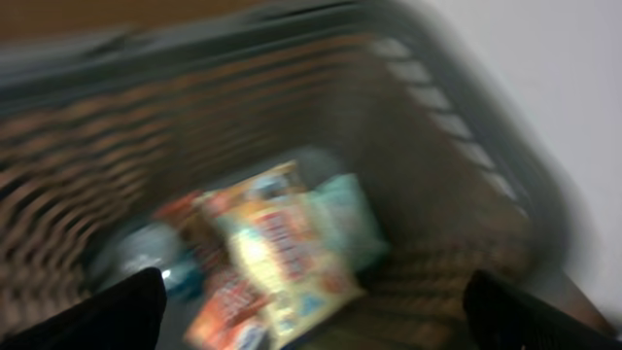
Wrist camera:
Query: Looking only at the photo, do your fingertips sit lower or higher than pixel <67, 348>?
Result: higher
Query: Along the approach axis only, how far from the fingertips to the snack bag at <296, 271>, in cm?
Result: 21.8 cm
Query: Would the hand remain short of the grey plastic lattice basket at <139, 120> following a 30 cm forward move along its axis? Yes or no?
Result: no
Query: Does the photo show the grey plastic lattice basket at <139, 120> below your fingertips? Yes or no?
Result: no
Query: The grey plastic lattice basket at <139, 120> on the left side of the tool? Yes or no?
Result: yes
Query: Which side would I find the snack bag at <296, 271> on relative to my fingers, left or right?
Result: left
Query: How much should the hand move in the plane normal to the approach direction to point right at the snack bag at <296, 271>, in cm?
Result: left by 1.9 cm, down by 19.7 cm
